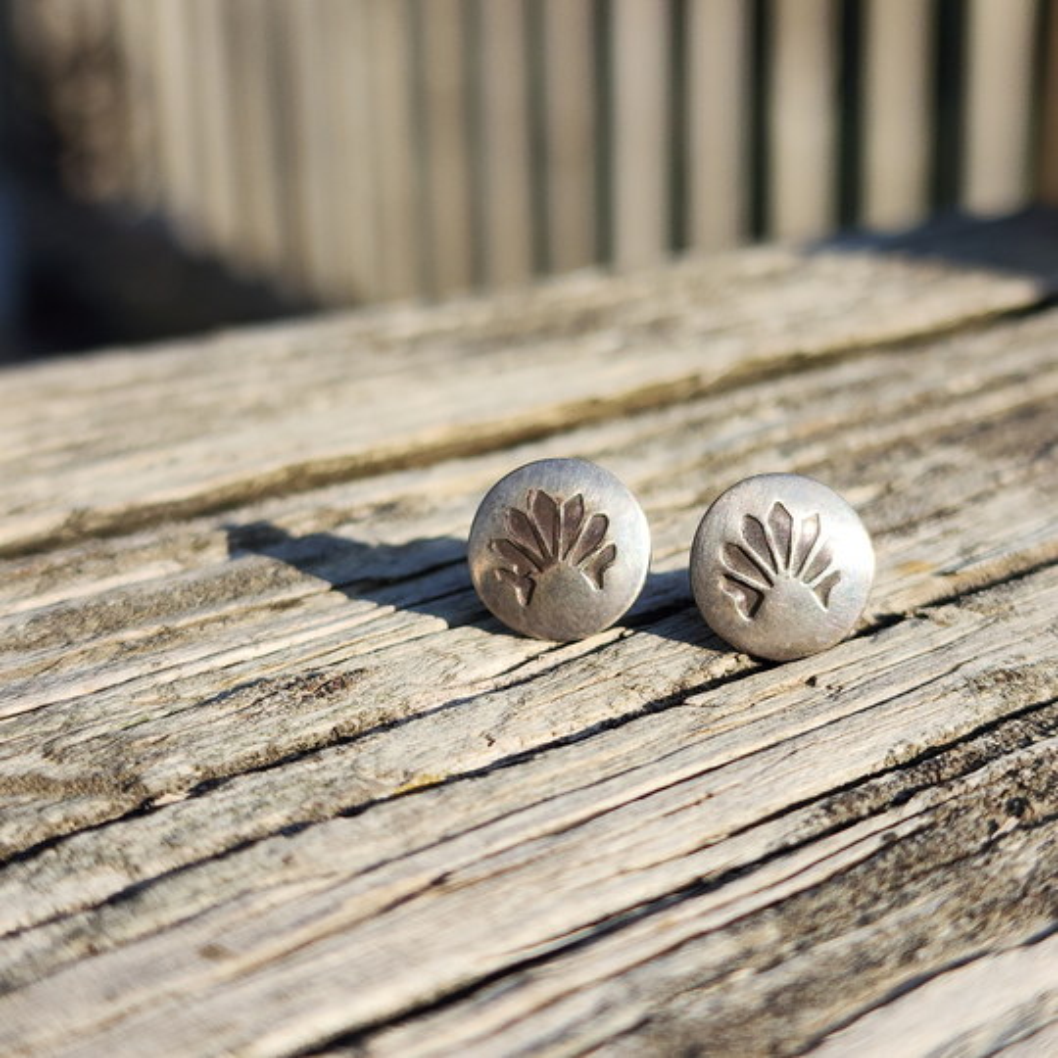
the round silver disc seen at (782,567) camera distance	3.8 in
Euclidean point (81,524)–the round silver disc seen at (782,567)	1.9 in
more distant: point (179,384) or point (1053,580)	point (179,384)
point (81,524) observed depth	4.6 in
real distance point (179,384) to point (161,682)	2.1 in
